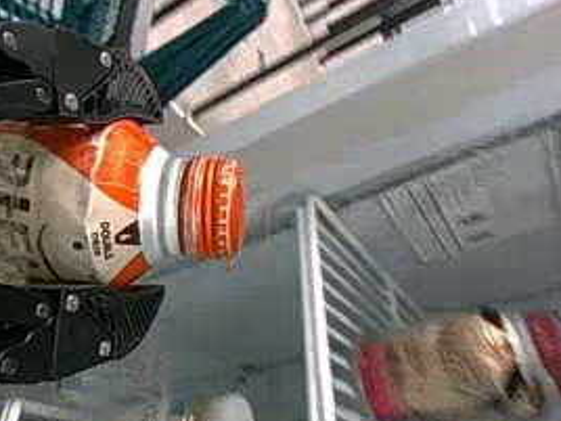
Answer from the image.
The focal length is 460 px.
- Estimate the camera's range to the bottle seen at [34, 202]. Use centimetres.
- 14.9cm
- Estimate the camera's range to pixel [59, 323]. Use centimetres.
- 12.9cm
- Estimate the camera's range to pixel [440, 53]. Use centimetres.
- 26.9cm
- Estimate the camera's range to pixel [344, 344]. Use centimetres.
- 32.4cm
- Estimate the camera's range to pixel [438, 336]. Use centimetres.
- 27.8cm
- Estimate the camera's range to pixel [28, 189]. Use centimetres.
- 14.9cm
